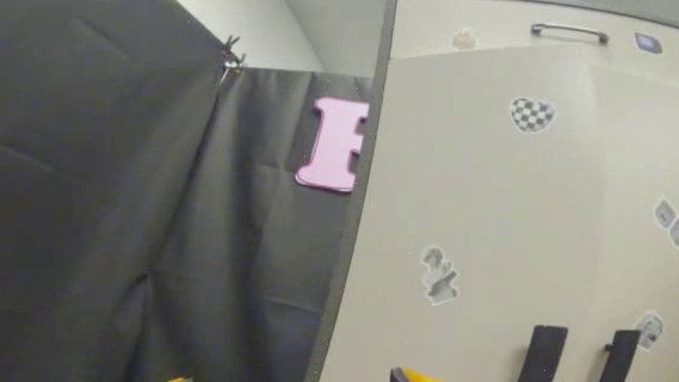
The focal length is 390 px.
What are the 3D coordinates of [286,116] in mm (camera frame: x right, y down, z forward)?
(-165, -272, 1192)

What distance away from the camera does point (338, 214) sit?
1053 millimetres

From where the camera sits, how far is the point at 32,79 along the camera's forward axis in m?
0.649

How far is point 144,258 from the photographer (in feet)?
3.122

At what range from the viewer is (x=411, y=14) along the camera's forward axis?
528 mm

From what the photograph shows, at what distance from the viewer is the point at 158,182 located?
1.013 meters

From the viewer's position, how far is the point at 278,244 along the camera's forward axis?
1.020 metres

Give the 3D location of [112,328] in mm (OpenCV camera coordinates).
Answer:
(-589, 426, 824)

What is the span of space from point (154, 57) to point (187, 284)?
0.780m

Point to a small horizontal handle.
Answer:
(569, 32)

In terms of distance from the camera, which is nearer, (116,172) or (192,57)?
(116,172)

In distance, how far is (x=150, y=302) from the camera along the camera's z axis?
0.942 m

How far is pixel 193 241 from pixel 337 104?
0.650 m

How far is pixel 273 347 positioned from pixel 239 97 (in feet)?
2.990

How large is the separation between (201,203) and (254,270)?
0.933ft

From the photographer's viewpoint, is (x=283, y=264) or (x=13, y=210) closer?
(x=13, y=210)

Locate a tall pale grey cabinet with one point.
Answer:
(532,289)

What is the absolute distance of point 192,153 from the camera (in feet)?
3.743

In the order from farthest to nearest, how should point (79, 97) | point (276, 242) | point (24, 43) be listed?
point (276, 242) → point (79, 97) → point (24, 43)
